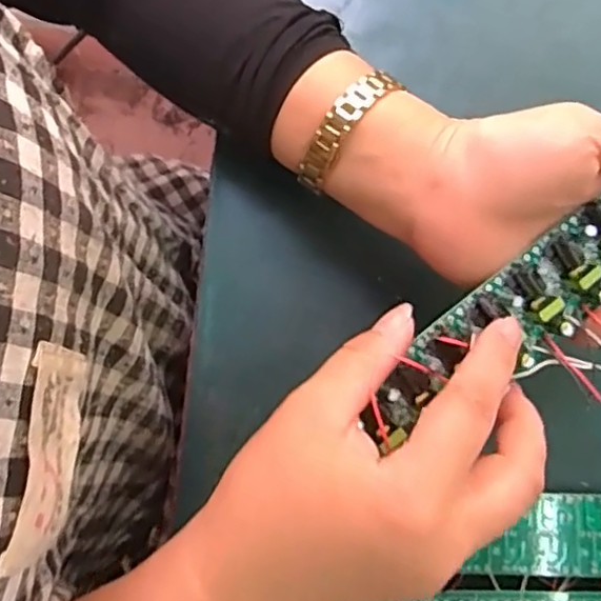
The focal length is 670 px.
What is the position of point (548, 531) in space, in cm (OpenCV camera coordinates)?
(11.3, 10.4, 31.7)

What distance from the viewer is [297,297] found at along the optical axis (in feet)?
1.138

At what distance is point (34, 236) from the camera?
0.178 m

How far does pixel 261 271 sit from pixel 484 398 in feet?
0.493

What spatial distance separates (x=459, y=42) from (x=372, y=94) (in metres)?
0.116

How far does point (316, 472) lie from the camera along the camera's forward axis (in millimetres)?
231

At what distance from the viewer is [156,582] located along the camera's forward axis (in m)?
0.246

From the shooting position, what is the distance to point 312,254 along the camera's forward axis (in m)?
0.347

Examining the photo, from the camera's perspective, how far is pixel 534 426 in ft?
0.847

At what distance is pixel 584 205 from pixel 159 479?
0.798 ft

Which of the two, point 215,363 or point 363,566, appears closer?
point 363,566

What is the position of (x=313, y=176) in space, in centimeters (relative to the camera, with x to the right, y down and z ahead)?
(0.6, -5.5, 29.4)

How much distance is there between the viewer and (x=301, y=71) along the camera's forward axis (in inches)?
11.22

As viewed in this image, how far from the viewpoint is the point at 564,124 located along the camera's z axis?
25.3cm

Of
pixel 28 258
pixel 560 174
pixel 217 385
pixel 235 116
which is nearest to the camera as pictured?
pixel 28 258

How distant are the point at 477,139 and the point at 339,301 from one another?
0.389 ft

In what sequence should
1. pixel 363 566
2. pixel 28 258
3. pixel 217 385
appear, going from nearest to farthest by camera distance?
pixel 28 258 < pixel 363 566 < pixel 217 385

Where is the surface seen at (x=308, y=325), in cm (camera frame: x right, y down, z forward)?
(0.4, 1.2, 34.5)

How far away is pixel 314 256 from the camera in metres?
0.347

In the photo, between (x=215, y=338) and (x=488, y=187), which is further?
(x=215, y=338)

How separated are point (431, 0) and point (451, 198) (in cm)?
16.3

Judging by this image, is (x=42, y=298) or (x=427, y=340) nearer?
(x=42, y=298)

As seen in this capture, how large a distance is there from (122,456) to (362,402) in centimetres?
12.1
